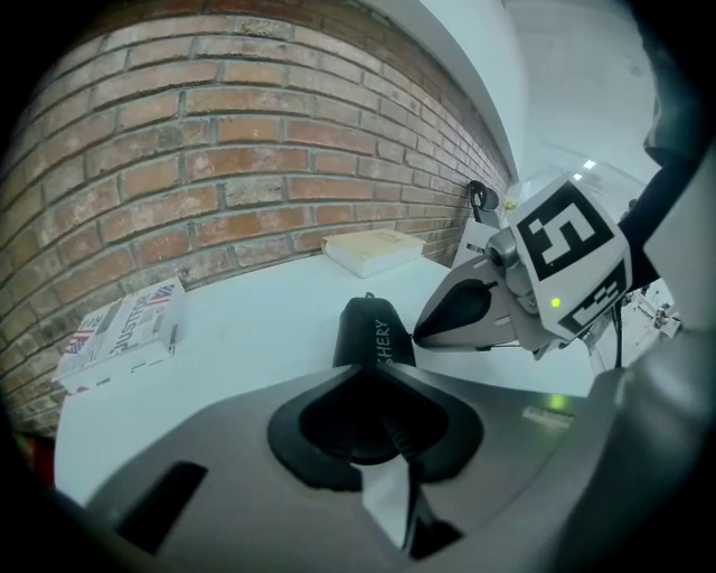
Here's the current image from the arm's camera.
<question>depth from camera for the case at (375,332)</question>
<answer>From the lens, the case at (375,332) is about 14.4 cm away.</answer>
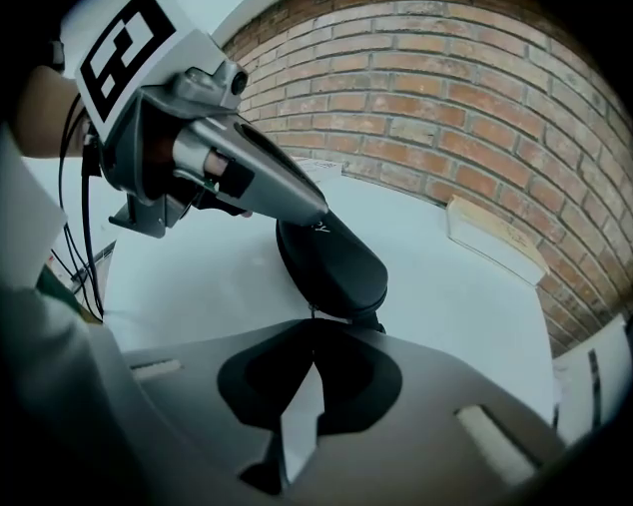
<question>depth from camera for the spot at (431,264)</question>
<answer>From the lens, the spot at (431,264) is about 17.1 cm away.</answer>
